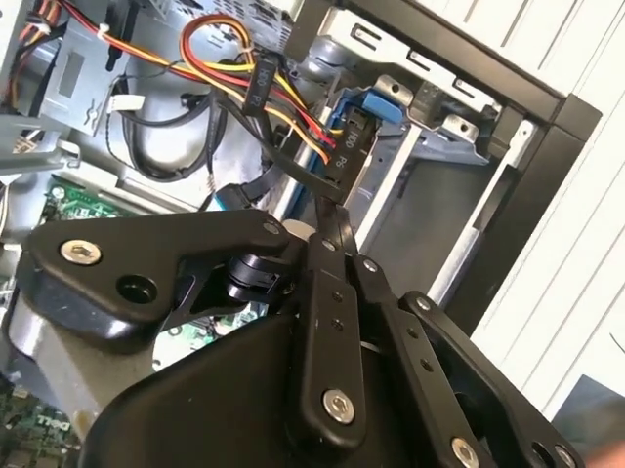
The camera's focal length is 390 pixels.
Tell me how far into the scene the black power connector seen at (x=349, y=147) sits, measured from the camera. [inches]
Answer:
About 6.8 inches from the camera.
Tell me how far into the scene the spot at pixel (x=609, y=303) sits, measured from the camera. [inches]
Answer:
About 15.9 inches from the camera.
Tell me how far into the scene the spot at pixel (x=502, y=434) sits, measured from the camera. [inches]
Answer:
About 3.3 inches from the camera.
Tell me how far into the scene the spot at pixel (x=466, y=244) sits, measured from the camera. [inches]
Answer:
About 7.0 inches from the camera.
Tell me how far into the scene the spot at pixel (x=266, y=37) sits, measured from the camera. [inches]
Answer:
About 9.5 inches from the camera.
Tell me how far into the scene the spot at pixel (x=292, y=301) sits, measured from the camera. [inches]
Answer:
About 3.8 inches from the camera.
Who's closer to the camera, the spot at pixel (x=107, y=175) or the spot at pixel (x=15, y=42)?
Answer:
It's the spot at pixel (x=15, y=42).
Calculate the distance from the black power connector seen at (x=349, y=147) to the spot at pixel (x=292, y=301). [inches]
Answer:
That's roughly 3.8 inches.
